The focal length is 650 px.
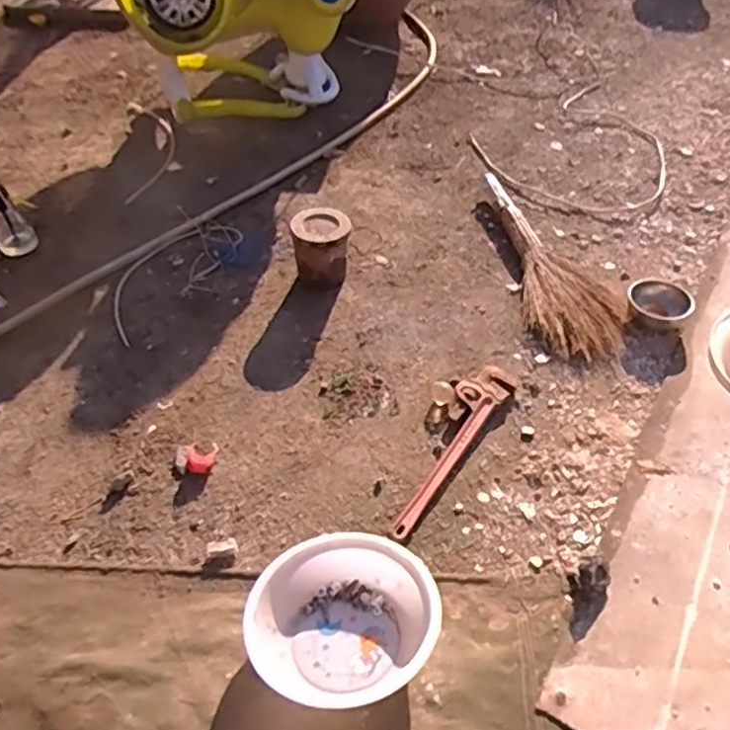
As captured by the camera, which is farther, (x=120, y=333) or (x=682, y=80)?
(x=682, y=80)

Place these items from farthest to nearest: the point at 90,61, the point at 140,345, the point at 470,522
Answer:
the point at 90,61 → the point at 140,345 → the point at 470,522

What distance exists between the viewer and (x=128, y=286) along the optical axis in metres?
1.502

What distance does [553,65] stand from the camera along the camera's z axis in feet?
6.911

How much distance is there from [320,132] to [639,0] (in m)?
1.445

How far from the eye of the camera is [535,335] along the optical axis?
1.316m

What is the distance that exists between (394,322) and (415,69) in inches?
43.60

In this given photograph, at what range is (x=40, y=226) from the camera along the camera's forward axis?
1668mm

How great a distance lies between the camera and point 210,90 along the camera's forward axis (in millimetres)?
2061

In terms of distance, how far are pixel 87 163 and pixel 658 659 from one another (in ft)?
5.932

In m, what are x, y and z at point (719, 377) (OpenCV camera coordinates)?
(0.689, 0.025, 1.224)

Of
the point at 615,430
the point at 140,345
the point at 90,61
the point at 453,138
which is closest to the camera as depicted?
the point at 615,430

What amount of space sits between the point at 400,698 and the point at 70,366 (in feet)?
2.954

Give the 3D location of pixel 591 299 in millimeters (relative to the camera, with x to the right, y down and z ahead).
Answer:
(476, -136, 1340)

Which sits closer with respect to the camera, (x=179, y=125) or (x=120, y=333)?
(x=120, y=333)

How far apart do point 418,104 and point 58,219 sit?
105.2cm

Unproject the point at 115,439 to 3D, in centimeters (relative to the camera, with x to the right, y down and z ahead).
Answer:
(-44.4, 13.4, 119.2)

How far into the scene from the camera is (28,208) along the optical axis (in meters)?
1.594

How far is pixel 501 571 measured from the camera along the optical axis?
3.249 ft

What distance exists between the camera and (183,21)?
5.136 feet

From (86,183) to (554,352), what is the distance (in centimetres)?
131.4

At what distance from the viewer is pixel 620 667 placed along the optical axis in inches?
33.74

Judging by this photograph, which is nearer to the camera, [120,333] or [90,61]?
[120,333]
